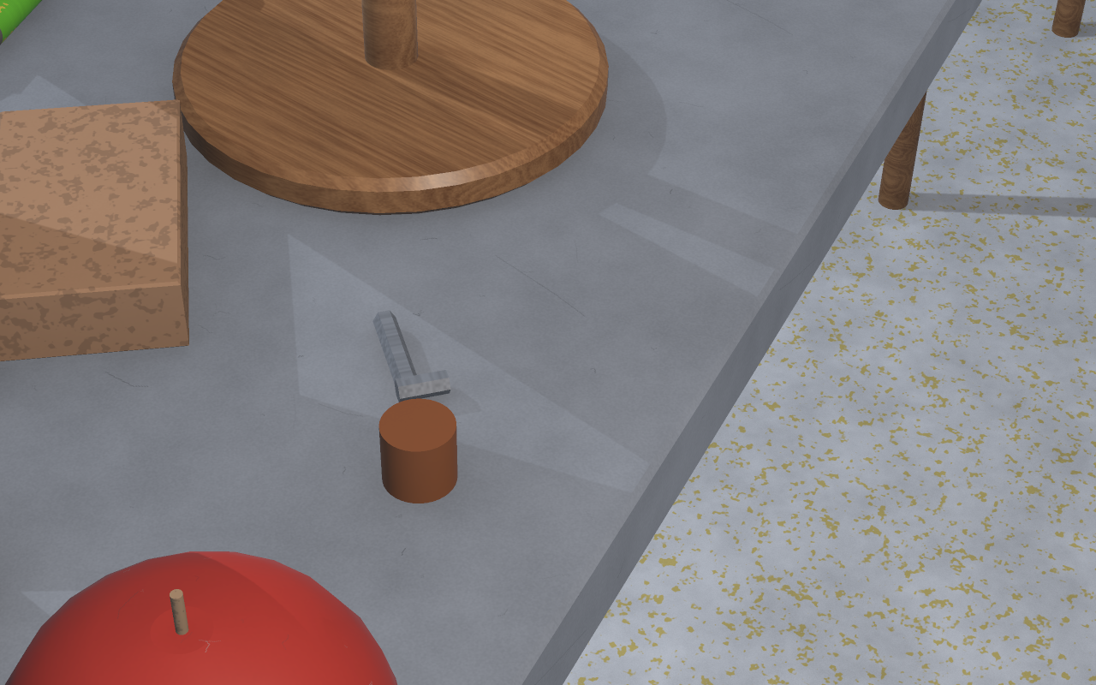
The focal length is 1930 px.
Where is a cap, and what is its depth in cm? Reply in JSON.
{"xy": [419, 450], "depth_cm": 49.1}
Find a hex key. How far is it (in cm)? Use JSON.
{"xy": [404, 363], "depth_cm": 53.7}
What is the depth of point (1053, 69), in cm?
199.2
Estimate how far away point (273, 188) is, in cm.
59.8
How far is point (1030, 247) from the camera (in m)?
1.765
